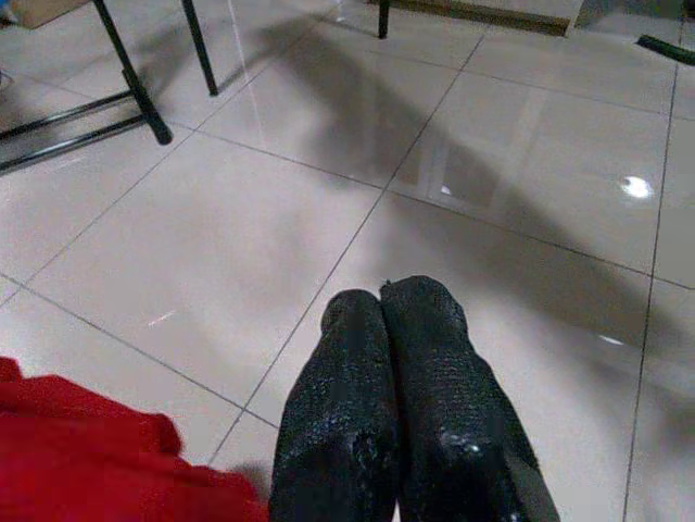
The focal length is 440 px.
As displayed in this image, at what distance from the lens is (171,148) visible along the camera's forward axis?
1.047 m

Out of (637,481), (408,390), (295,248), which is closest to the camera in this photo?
(408,390)

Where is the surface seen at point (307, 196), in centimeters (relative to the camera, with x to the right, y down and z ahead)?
(-7.9, -13.0, 94.1)

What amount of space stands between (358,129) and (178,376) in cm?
68.2

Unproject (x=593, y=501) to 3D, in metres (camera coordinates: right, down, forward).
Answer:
(0.346, 0.339, 0.592)

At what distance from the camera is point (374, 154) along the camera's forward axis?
1.002 metres

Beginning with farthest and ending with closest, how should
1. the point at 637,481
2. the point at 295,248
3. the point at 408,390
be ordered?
the point at 295,248
the point at 637,481
the point at 408,390

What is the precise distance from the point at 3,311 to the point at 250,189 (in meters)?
0.526

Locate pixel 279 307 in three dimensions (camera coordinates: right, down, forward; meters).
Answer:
(-0.118, 0.093, 0.793)

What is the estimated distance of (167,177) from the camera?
3.253 ft

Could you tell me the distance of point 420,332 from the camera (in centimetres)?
7.3

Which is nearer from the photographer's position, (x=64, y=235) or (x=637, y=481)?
(x=637, y=481)

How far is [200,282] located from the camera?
834mm

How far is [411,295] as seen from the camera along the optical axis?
8.5 cm

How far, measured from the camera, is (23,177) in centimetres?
102.1

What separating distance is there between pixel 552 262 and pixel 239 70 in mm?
965

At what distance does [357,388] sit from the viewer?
0.195 ft

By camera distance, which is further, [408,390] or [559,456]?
[559,456]

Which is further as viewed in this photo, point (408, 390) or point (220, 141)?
point (220, 141)

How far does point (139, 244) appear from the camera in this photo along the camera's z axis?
89.3 cm

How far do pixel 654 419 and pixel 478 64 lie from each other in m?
0.949

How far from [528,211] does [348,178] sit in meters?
0.388

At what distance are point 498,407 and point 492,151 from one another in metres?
1.014
